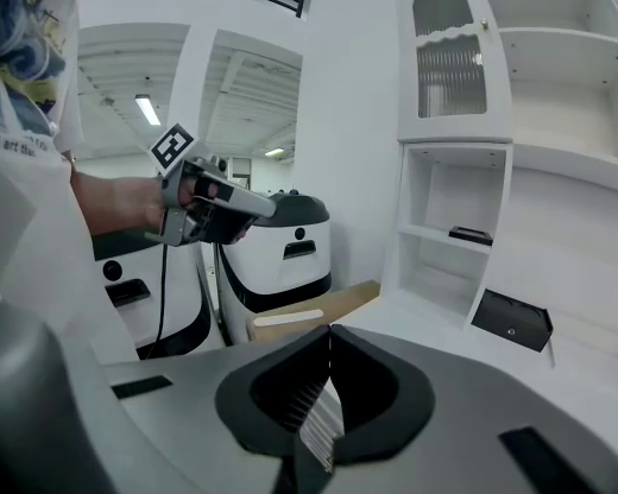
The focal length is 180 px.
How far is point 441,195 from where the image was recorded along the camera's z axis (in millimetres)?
542

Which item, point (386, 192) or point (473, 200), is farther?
point (386, 192)

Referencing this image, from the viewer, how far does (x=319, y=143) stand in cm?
112.3

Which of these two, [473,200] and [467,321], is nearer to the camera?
[467,321]

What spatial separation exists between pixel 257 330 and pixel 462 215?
0.79 m

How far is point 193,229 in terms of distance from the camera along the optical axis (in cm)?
22.3

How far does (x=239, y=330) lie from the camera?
835 mm

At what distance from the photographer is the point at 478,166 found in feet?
1.32

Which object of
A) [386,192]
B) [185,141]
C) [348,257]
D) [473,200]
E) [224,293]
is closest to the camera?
[185,141]

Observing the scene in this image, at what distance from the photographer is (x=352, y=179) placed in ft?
3.04

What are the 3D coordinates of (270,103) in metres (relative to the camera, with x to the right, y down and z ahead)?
(-0.673, -2.262, 2.412)

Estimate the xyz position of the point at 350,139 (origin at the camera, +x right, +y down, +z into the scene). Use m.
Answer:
(0.217, -0.602, 0.894)

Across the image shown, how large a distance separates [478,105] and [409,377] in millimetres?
532

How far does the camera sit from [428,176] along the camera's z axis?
0.53 meters

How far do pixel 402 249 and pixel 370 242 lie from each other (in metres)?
0.36

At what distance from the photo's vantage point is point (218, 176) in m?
0.20

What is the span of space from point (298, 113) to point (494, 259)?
5.269ft

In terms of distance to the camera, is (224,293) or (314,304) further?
(224,293)

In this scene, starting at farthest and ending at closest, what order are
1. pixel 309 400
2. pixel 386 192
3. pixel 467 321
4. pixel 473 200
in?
pixel 386 192 → pixel 473 200 → pixel 467 321 → pixel 309 400

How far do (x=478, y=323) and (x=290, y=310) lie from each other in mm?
612

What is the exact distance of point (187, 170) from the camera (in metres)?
0.19

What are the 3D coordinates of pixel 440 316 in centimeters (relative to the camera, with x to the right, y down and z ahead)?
(39.2, 21.7, 44.2)

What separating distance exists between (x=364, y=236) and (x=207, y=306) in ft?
2.60
